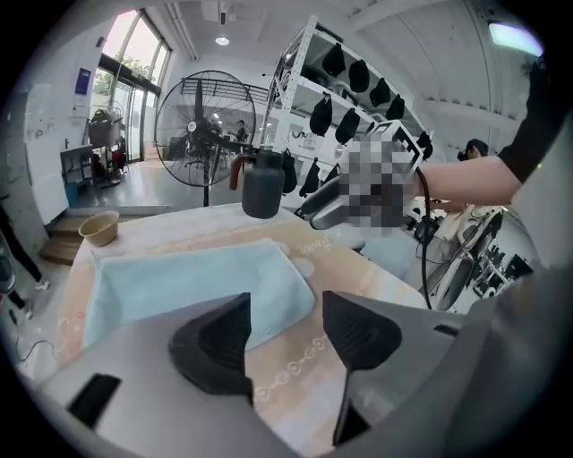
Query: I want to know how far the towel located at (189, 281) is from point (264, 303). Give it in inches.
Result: approx 5in
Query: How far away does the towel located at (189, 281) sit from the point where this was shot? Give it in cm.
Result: I'd say 19cm.
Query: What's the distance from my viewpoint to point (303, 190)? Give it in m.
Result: That's 0.92m.
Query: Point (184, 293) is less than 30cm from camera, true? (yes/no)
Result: Yes.
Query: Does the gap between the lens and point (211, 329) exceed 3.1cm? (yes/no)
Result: Yes.
